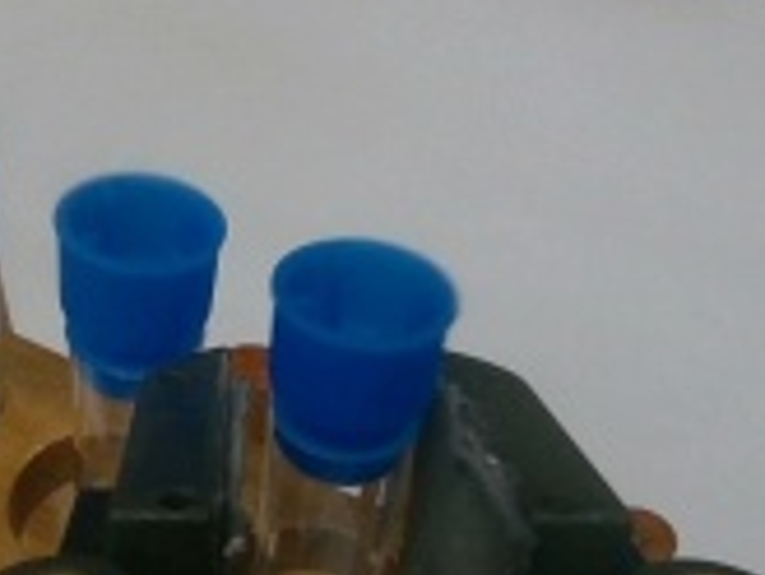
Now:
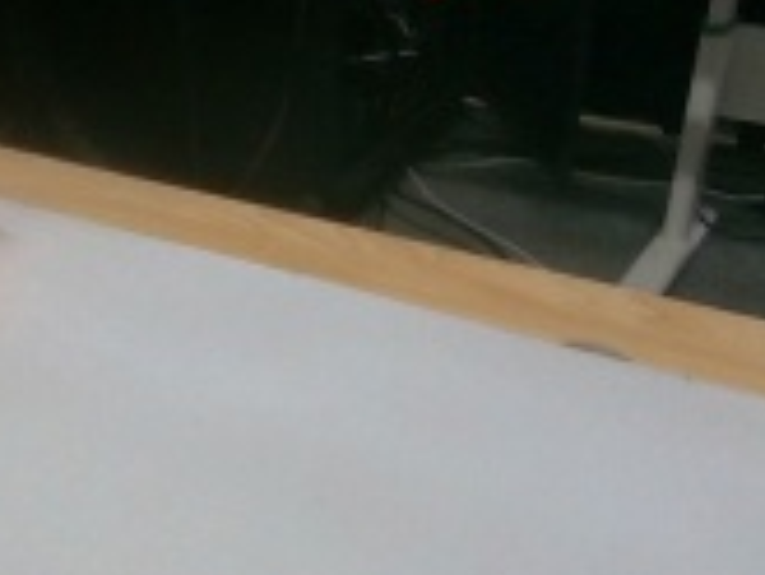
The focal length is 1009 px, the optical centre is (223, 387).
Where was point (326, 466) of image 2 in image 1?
[219, 22]
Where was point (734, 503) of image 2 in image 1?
[626, 52]
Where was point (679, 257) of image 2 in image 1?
hidden
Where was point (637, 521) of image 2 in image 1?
[526, 64]
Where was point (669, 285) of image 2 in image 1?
hidden
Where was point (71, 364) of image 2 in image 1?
out of view
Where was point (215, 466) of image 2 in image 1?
[105, 22]
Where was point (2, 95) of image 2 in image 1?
out of view
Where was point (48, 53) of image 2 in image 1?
out of view
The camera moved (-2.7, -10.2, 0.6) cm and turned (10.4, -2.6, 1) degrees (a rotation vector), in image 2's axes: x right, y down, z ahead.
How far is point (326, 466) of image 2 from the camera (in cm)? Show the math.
Match in image 1: (219, 22)
Lens distortion: small
Without the rotation = (219, 22) rotated by (-10.4, 2.6, -1) degrees = (260, 218)
Shift in y = 218 - 466 = -248 px
Pixels from centre = 218 - 387 = -169 px
Depth = (focal length * move down - pixels from centre * move ahead) / shift = (1009 * (-10.2) - (-169) * 0.6) / (-248) = (-10291.8 - (-101.4)) / (-248) = -10190.4 / (-248) = 41.1 cm
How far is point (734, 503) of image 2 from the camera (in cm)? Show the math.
Match in image 1: (626, 52)
Lens distortion: small
Without the rotation = (626, 52) rotated by (-10.4, 2.6, -1) degrees = (657, 234)
Shift in y = 234 - 503 = -269 px
Pixels from centre = 234 - 387 = -153 px
Depth = (focal length * move down - pixels from centre * move ahead) / shift = (1009 * (-10.2) - (-153) * 0.6) / (-269) = (-10291.8 - (-91.8)) / (-269) = -10200 / (-269) = 37.9 cm
